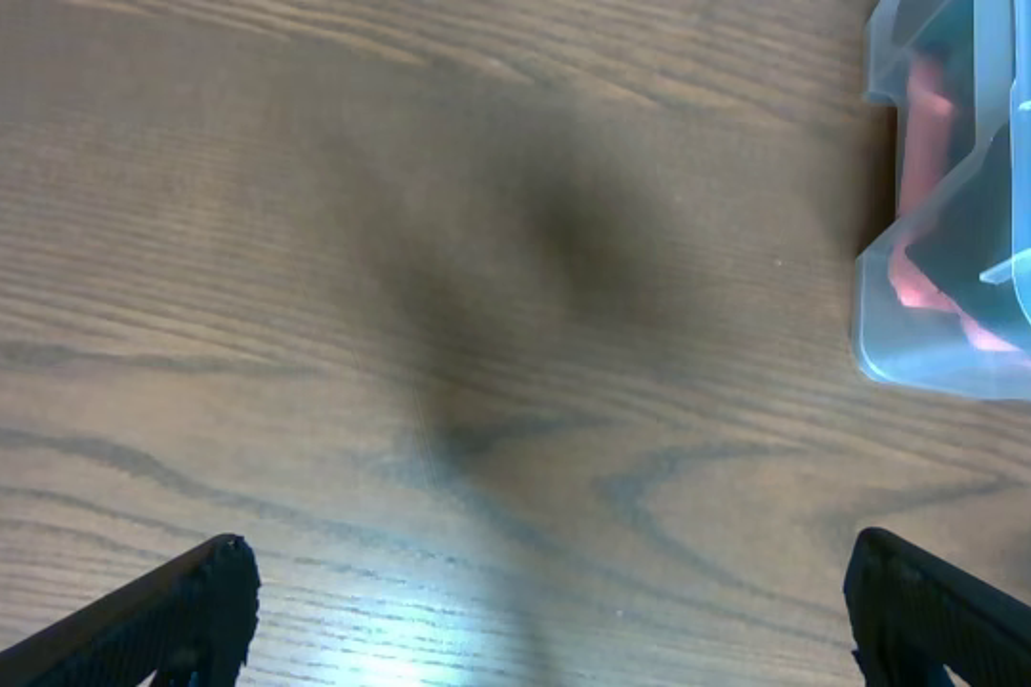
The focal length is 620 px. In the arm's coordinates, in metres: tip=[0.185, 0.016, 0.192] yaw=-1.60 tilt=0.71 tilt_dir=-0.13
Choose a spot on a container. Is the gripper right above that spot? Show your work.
Container: at (974, 327)
Where the gripper would land: (494, 524)
Offset right in the picture ≈ 0.184 m
Offset up in the picture ≈ 0.078 m
Picture right, in the arm's axes = (cos(yaw), sin(yaw)) = (cos(-1.60), sin(-1.60)) = (-0.029, -1.000)
Picture up, in the arm's axes = (-sin(yaw), cos(yaw)) = (1.000, -0.029)
Move = offset right · picture right + offset up · picture up = 0.184 · (-0.029, -1.000) + 0.078 · (1.000, -0.029) = (0.073, -0.186) m
New position = tip + move = (0.185, 0.016) + (0.073, -0.186) = (0.258, -0.170) m
Length of the move = √(0.073² + (-0.186)²) = 0.200 m
Lined up (within 0.02 m)? 0.200 ≥ 0.02, so no
